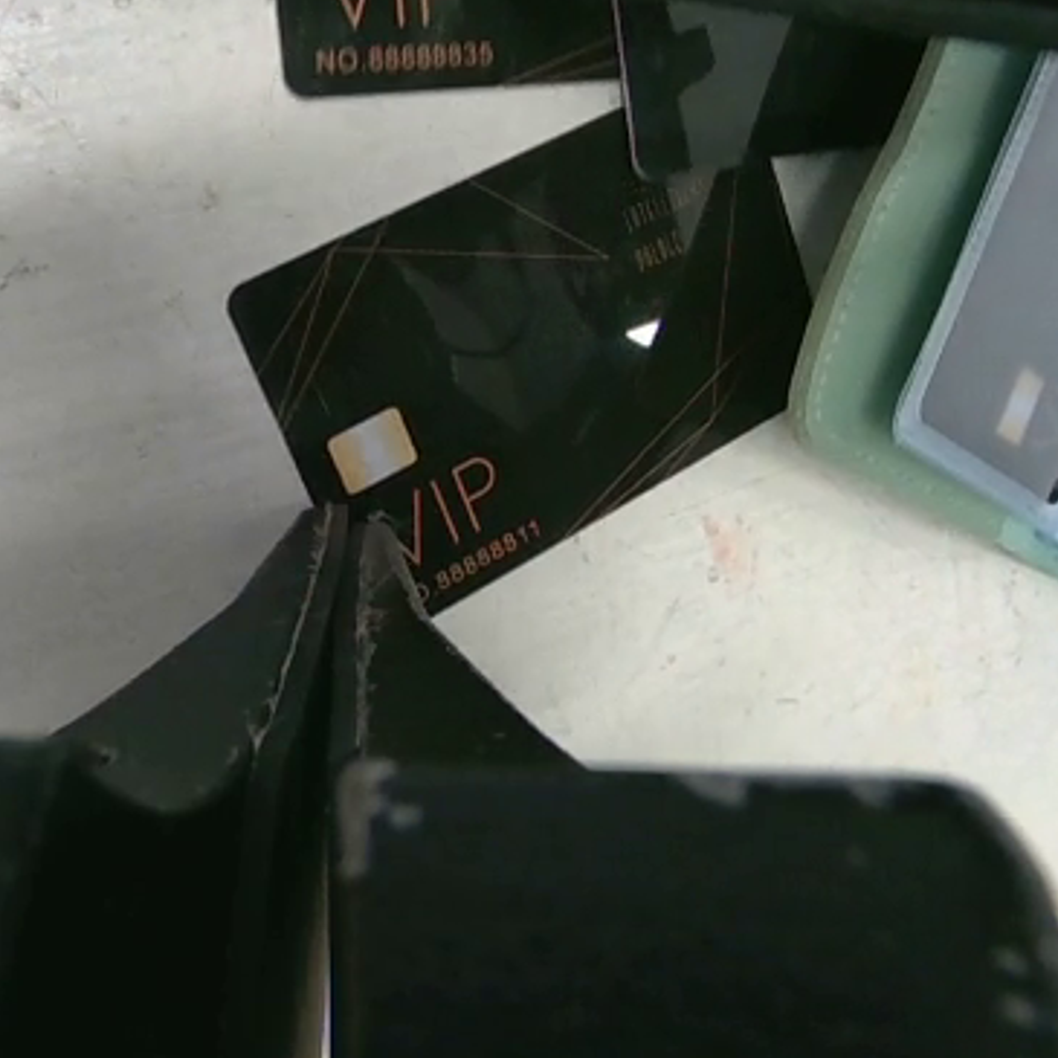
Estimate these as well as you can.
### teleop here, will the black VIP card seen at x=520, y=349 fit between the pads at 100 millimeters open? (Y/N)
Y

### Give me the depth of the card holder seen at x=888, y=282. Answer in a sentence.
The depth is 159 millimeters.

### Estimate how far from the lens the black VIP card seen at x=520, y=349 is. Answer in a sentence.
It's roughly 159 millimeters from the lens.

